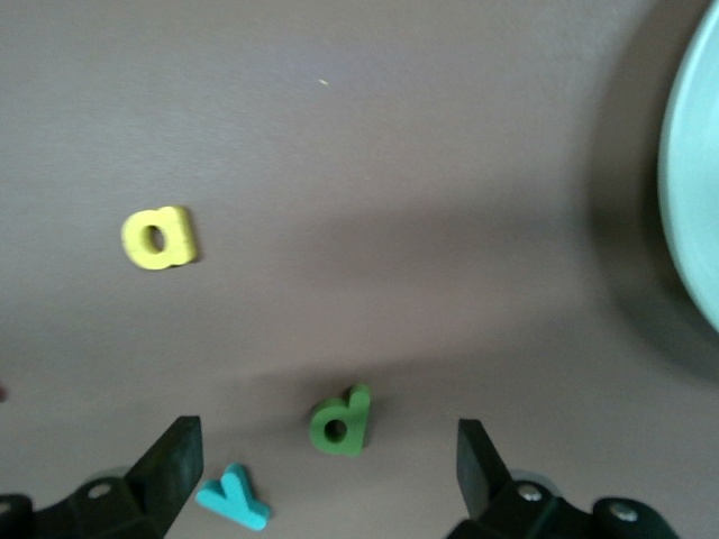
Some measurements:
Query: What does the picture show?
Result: A gripper's two black fingers are over a grey surface with yellow, green and blue toy letters and part of a pale turquoise round object at the right edge.
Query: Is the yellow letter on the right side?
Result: No, the yellow letter is on the left side.
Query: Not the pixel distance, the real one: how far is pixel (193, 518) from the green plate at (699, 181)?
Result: 10.5 inches
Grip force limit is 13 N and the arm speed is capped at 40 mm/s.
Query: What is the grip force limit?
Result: The grip force limit is 13 N.
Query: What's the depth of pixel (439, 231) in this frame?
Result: 7.1 inches
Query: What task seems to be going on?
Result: Picking up toy letters
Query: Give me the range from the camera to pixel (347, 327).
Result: 7.5 inches
